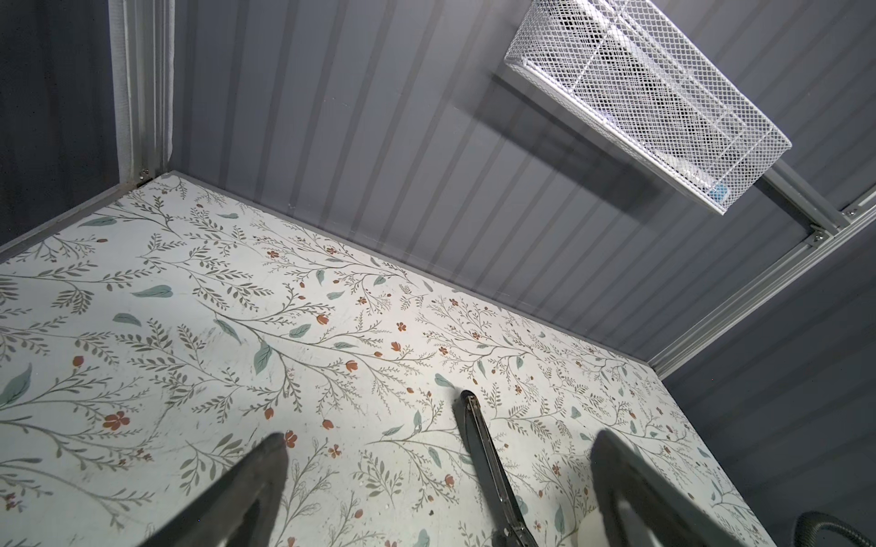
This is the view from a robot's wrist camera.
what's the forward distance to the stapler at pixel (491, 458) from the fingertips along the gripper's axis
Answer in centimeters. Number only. 17.0
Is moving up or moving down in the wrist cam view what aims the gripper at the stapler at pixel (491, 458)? down
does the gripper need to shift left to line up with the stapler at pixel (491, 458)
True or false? false
